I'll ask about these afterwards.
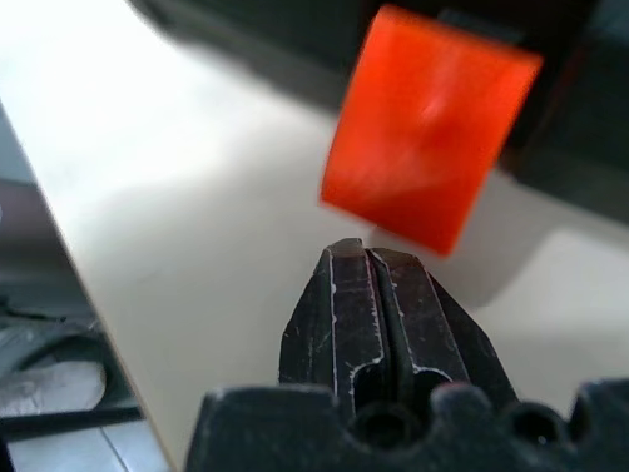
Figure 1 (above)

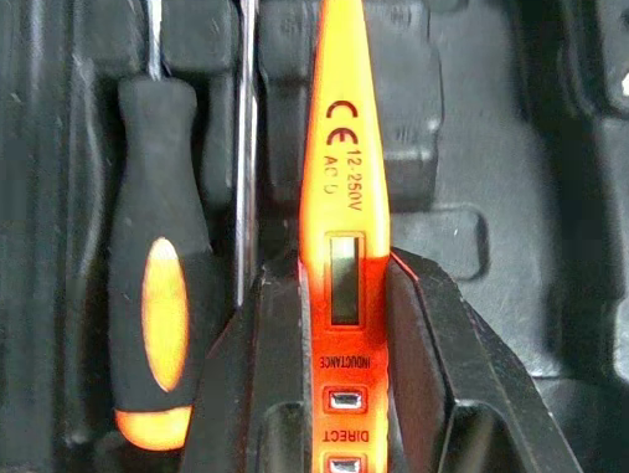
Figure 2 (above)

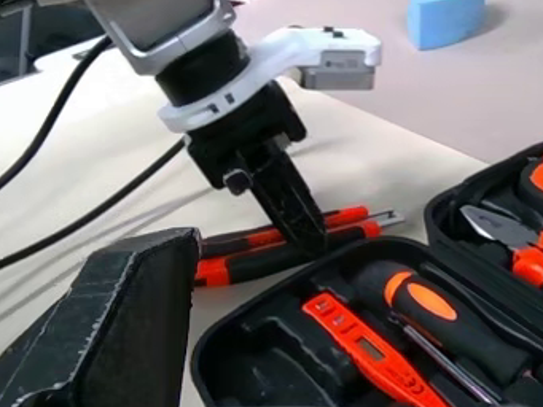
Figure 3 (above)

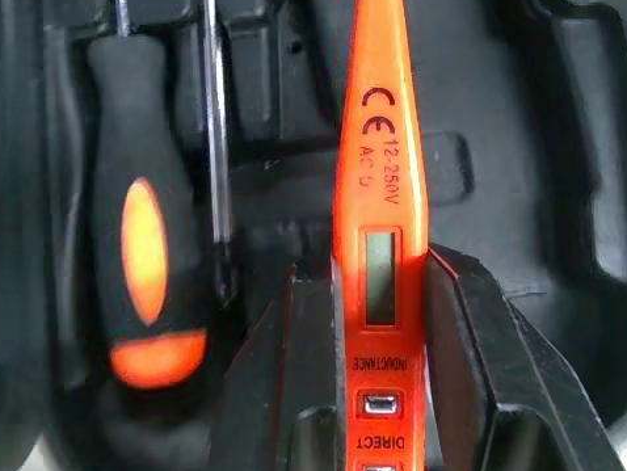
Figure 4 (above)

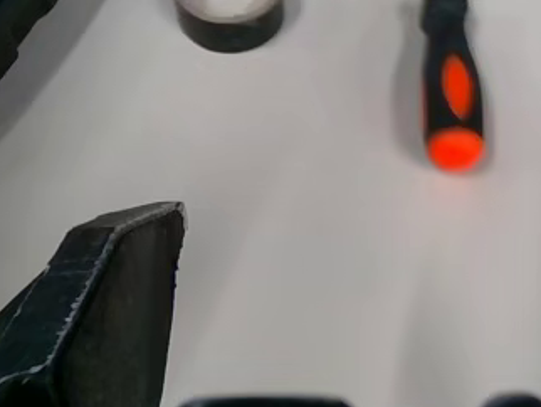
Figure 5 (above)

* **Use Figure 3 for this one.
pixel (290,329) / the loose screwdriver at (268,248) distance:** 7.1 centimeters
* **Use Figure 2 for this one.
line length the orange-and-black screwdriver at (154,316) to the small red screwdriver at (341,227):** 4.3 centimeters
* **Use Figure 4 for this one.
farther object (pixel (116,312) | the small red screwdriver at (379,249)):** pixel (116,312)
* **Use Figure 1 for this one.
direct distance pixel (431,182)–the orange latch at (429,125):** 0.9 centimeters
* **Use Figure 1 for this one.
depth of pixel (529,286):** 10.3 centimeters
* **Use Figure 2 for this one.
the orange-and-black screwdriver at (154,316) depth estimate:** 9.9 centimeters
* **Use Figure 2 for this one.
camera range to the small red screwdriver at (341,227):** 8.8 centimeters
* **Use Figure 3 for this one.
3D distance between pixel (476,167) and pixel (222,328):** 22.0 centimeters
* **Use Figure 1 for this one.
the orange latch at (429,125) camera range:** 7.6 centimeters
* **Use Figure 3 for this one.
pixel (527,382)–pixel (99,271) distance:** 22.3 centimeters
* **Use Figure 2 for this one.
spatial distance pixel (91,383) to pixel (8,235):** 3.4 centimeters
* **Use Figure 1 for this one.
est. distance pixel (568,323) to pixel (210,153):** 9.5 centimeters
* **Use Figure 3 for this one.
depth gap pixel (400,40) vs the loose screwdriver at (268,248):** 27.4 centimeters
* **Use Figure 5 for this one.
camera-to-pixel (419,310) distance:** 22.9 centimeters
